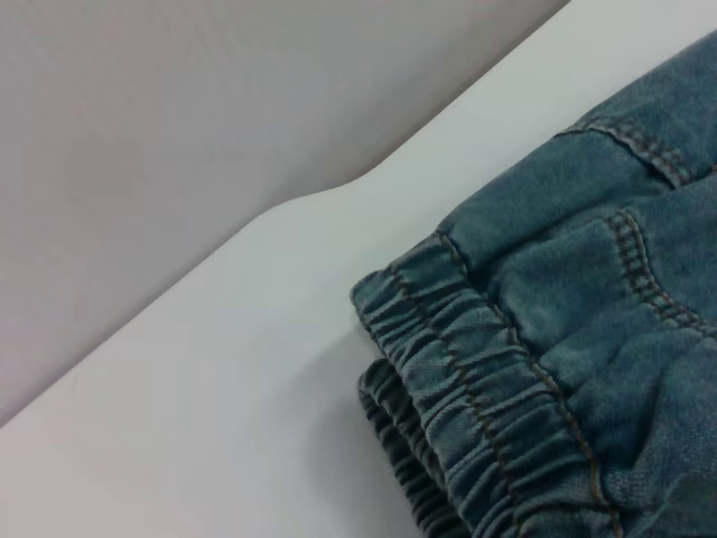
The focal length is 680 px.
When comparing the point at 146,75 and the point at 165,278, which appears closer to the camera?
the point at 146,75

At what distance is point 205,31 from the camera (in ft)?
0.85

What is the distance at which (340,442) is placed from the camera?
26.6 centimetres

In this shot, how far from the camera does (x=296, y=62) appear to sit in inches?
11.58

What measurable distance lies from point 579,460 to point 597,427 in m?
0.01

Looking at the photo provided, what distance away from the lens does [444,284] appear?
0.791 ft

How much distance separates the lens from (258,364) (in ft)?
0.96

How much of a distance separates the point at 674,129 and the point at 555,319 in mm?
91

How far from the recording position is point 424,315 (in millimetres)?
237

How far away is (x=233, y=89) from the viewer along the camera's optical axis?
0.28 m

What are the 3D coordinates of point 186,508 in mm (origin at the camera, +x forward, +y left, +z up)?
(267, 64, -92)

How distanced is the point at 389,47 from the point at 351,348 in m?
0.14

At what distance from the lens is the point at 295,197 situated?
0.34 meters

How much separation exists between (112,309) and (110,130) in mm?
92

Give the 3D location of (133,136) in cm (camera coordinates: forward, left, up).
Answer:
(26.7, 8.4, 5.3)

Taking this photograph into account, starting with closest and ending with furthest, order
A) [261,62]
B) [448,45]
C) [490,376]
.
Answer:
[490,376] < [261,62] < [448,45]

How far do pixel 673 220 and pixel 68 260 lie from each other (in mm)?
232

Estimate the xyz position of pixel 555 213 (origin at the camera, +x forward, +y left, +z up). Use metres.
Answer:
(0.246, -0.073, 0.021)

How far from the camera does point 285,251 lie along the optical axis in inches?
12.65

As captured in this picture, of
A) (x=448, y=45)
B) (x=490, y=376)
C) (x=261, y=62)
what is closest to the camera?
(x=490, y=376)

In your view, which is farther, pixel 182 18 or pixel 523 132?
pixel 523 132

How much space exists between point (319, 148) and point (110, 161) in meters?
0.10

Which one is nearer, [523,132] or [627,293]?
[627,293]
